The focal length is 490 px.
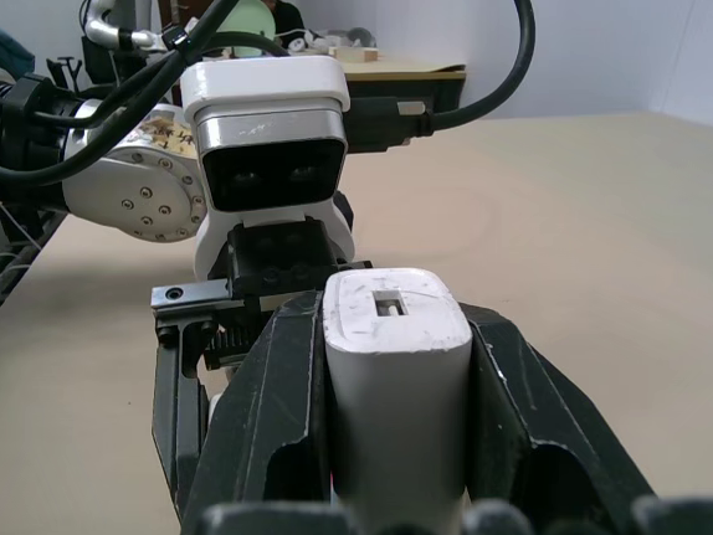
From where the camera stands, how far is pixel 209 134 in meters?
0.131

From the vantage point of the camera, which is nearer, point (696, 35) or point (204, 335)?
point (204, 335)

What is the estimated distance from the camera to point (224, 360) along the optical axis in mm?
165

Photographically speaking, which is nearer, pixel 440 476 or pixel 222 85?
pixel 440 476

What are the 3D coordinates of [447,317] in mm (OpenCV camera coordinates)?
(14, 8, 76)

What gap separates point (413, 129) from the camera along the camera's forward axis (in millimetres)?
160

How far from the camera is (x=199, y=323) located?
0.154 metres

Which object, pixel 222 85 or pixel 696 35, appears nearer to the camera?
pixel 222 85

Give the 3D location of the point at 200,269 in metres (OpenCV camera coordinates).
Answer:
(-0.059, 0.001, 0.184)

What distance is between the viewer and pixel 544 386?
65 millimetres

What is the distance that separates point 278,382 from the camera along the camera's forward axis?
6.5 cm

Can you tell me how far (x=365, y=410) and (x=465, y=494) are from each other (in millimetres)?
25

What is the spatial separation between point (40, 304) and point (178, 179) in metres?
0.106

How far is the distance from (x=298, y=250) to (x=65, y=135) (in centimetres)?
13.5

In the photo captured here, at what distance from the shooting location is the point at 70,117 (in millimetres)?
214

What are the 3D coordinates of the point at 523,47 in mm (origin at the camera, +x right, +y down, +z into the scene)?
(60, -79, 176)

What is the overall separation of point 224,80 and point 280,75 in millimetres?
15

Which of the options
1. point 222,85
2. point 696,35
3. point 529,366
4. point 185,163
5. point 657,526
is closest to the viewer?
point 657,526

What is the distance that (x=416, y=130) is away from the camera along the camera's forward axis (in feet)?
0.528

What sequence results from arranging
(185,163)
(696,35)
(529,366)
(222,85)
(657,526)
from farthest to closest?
(696,35), (185,163), (222,85), (529,366), (657,526)

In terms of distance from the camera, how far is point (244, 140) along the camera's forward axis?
131 mm

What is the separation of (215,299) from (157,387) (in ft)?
0.110
